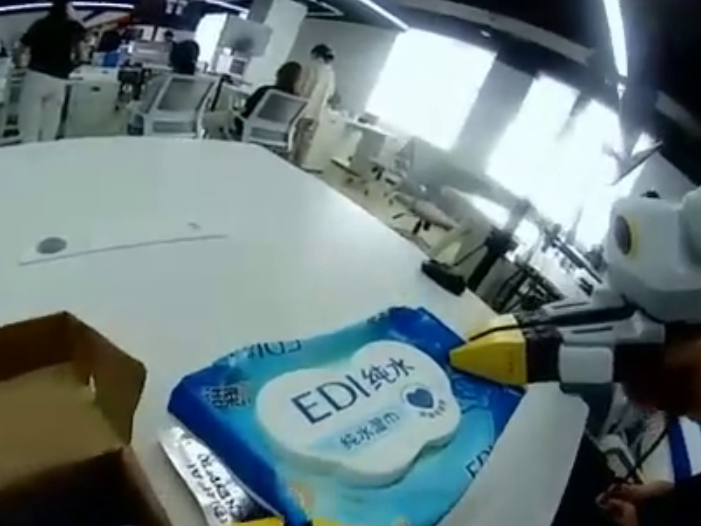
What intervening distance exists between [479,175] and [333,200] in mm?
3705

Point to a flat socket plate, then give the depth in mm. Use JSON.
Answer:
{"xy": [46, 245], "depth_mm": 345}

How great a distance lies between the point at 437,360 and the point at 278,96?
2.856 meters

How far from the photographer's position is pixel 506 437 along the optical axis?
1.269ft

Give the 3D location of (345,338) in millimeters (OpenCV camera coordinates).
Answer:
(-3, 41, 198)

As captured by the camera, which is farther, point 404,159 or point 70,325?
point 404,159

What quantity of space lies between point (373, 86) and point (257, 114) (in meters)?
2.620

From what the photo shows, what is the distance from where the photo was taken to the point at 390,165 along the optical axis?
13.575ft

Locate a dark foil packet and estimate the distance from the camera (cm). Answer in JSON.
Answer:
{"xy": [205, 479], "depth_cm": 20.5}

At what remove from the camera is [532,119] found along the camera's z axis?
375.5 centimetres

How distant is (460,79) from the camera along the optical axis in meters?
4.149

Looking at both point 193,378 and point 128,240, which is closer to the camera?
point 193,378

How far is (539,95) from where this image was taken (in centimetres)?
364.8

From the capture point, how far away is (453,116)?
4271 millimetres

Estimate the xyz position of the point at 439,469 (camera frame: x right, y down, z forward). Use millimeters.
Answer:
(43, 89, 143)

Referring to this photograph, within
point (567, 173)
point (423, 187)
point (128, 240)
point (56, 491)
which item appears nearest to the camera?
point (56, 491)

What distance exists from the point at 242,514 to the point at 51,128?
109.49 inches

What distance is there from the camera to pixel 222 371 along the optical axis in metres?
0.142

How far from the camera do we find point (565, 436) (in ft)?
1.477
